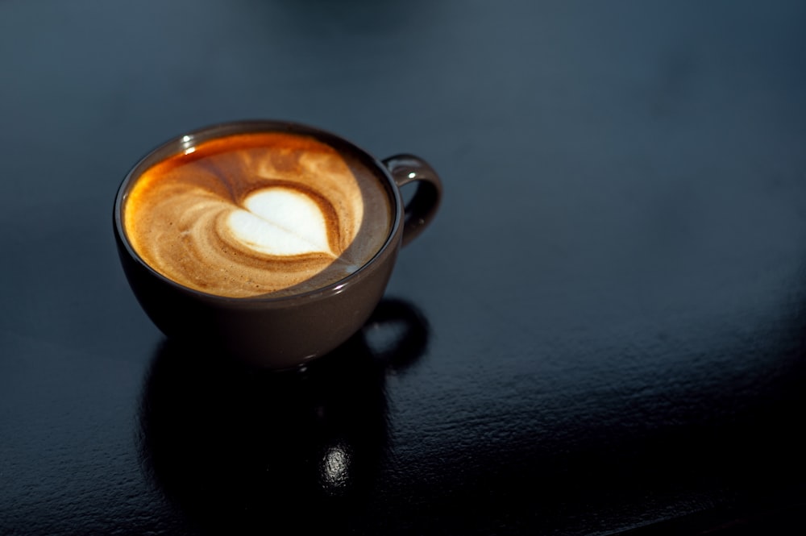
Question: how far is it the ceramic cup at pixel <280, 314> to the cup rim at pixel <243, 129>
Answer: 10.2 cm

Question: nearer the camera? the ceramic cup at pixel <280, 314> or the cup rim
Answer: The ceramic cup

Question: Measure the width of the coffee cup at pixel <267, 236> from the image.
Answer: 8.6 cm

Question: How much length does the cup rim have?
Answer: 10.2 cm

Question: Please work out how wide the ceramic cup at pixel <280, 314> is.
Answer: 10.1 cm

